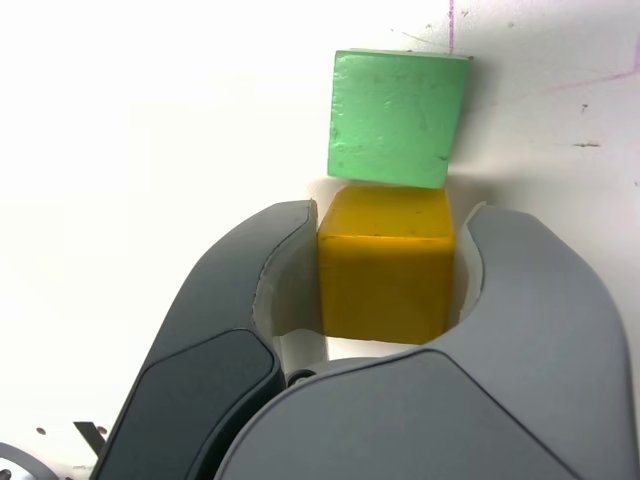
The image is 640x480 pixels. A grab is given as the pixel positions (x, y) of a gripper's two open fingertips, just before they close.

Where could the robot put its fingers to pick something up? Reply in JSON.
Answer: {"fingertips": [[314, 104], [477, 115]]}

